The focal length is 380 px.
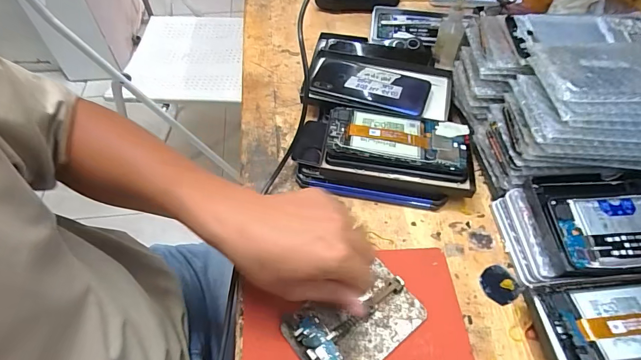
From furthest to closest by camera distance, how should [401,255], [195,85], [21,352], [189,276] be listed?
[195,85], [189,276], [401,255], [21,352]

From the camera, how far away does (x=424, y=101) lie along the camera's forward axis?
1.599 ft

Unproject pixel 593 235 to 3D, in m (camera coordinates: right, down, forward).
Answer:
(0.257, 0.052, 0.356)

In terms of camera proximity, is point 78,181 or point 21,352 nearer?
point 21,352

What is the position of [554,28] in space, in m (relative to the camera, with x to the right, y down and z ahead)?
(0.262, -0.170, 0.425)

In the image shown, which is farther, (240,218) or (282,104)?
(282,104)

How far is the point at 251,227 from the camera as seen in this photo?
11.64 inches

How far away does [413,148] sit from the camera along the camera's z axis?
1.415 ft

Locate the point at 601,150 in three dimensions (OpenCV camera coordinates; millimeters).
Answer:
(264, -28, 356)

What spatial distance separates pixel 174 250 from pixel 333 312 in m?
0.338

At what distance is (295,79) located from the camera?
554mm

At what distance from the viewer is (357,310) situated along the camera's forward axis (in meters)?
0.316

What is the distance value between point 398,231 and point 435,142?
0.372 feet

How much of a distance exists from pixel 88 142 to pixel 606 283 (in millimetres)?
487

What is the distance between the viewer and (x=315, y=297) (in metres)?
0.309

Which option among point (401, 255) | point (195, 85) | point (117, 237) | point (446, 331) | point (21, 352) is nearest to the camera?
point (21, 352)

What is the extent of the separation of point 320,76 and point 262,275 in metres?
0.312

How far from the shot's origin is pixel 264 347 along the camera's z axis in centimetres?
33.4

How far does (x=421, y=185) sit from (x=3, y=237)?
0.360 m

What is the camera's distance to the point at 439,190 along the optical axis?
16.39 inches

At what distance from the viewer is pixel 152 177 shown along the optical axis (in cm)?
32.9

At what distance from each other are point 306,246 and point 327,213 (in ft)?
0.115

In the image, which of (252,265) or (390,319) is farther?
(390,319)
